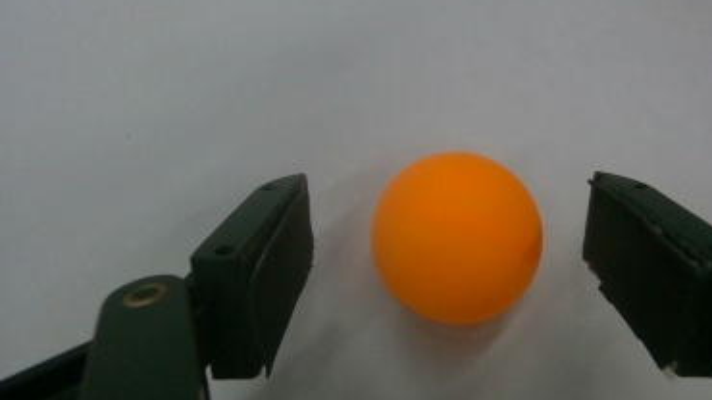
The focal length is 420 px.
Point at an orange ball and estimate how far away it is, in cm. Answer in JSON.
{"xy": [458, 237], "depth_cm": 8.5}
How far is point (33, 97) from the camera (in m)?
0.130
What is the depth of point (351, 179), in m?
0.128
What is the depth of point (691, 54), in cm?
17.1
